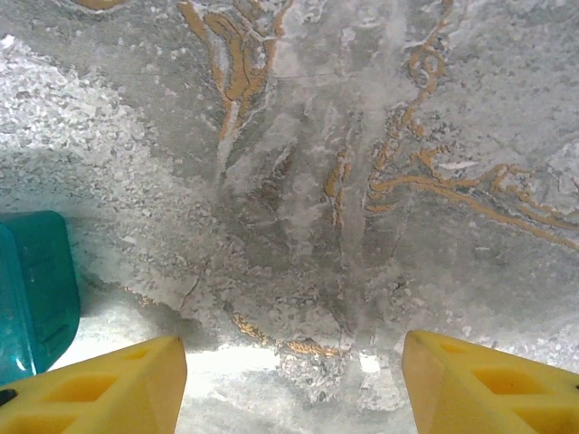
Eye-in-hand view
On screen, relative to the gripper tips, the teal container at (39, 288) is higher.
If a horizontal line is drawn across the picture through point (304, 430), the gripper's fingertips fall above it.
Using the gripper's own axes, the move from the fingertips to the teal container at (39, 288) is 6.0 cm to the left, 2.1 cm up and 0.2 cm back.
